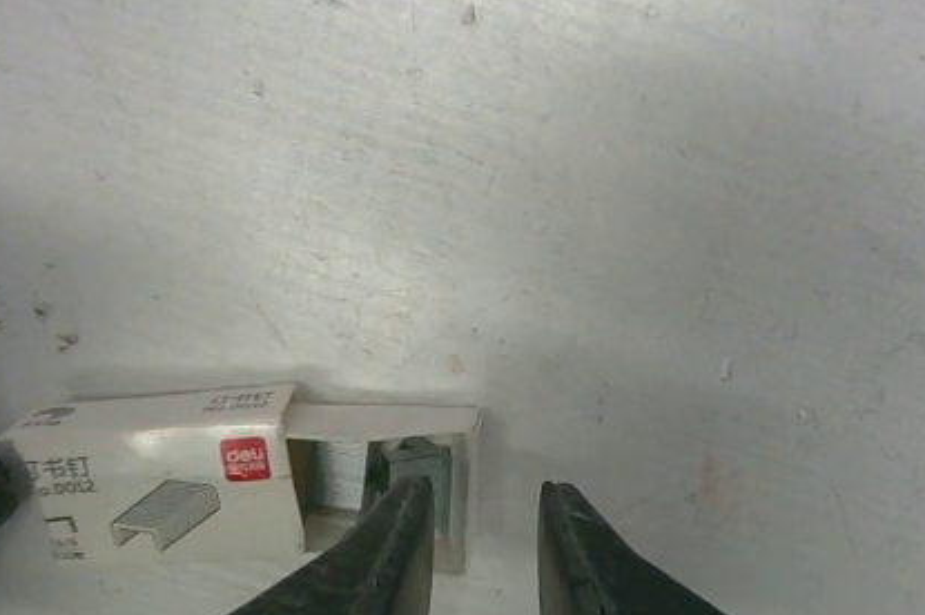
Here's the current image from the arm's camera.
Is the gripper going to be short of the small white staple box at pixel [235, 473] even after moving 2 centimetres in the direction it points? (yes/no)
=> No
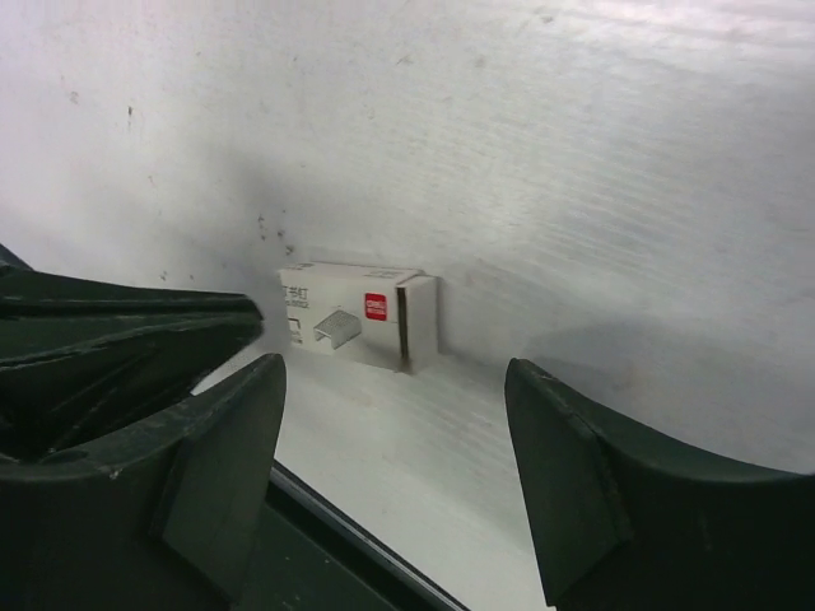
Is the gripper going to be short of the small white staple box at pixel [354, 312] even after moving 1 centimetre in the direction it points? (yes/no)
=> Yes
